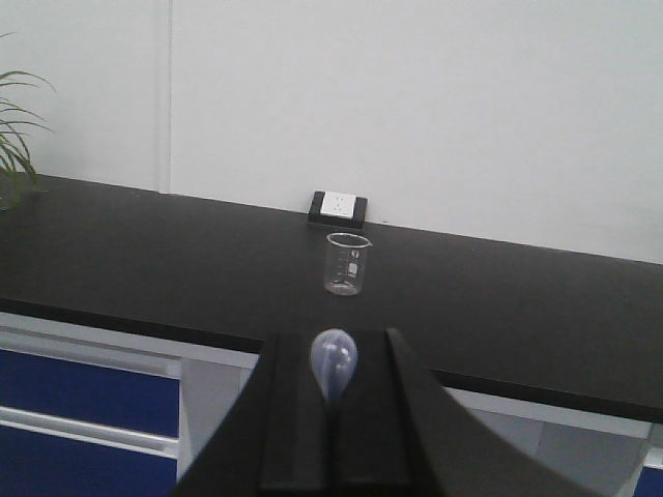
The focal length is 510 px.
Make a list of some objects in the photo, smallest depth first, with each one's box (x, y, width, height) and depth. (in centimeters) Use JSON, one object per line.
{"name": "clear glass beaker", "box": [324, 233, 48, 63], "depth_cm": 87.7}
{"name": "black and white power outlet", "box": [309, 192, 59, 37], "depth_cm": 136.9}
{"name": "green plant", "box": [0, 70, 53, 138], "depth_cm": 141.2}

